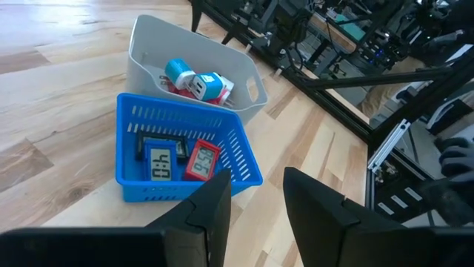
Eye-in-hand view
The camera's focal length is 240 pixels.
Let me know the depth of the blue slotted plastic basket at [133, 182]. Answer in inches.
7.8 inches

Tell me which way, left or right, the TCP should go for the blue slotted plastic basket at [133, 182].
Left

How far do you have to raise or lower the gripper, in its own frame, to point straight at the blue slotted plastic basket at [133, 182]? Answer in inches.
1.9 inches down

